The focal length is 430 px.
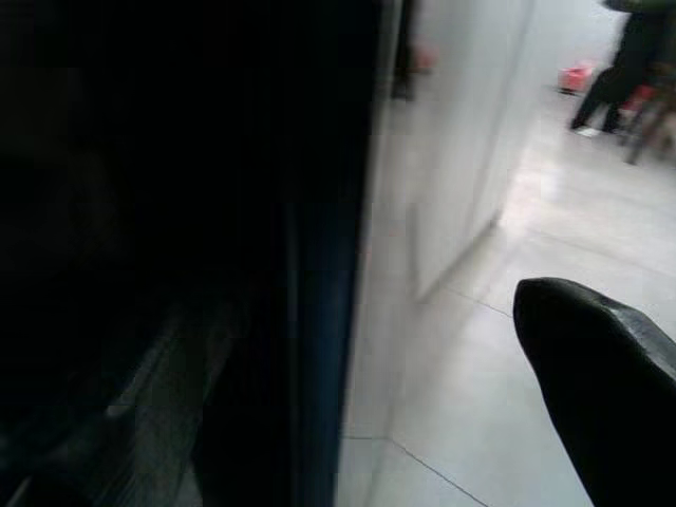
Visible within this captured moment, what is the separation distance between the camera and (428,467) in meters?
0.843

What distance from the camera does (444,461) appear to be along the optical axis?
85.4cm

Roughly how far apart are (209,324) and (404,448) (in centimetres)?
89.2

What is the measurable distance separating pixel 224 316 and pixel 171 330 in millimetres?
18

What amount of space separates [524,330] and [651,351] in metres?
0.034

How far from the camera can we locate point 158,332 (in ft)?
0.213

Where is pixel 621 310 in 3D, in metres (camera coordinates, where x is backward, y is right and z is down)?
(-0.077, 0.052, 0.011)

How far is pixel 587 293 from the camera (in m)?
0.084

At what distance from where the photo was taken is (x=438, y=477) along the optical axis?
83.1cm

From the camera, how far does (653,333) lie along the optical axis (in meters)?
0.071

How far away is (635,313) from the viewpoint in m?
0.077

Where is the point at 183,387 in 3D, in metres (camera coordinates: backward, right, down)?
(-0.070, -0.025, 0.022)

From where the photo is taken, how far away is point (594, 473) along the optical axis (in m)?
0.074

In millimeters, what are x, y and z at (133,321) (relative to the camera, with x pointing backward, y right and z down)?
(-65, -31, 11)

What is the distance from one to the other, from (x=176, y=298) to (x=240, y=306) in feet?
0.076

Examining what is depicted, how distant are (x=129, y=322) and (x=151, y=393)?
0.038ft

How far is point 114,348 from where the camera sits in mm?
61
